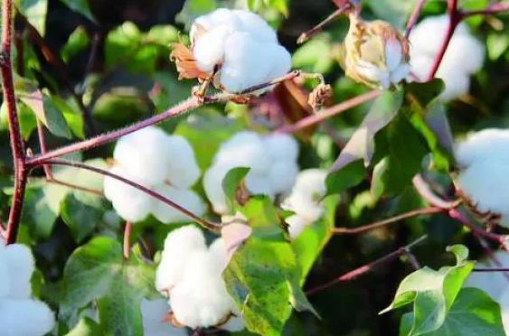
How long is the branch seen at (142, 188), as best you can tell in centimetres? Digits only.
11.6
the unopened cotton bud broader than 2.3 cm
Yes
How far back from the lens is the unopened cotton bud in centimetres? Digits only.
102.4
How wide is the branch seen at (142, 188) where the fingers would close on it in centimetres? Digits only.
0.3
